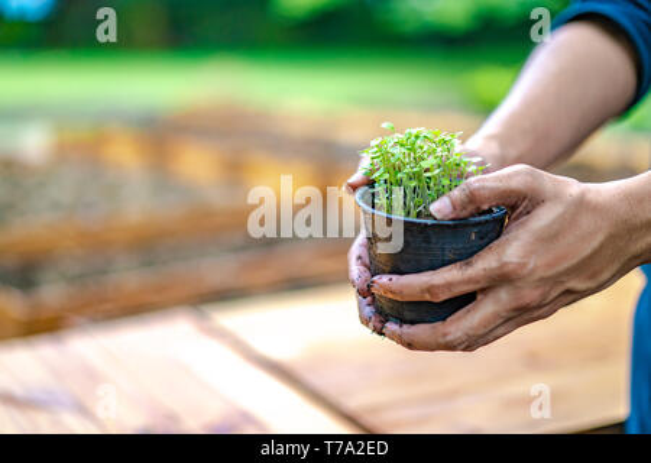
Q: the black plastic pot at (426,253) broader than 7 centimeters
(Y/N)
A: Y
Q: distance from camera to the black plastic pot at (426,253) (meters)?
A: 0.865 meters
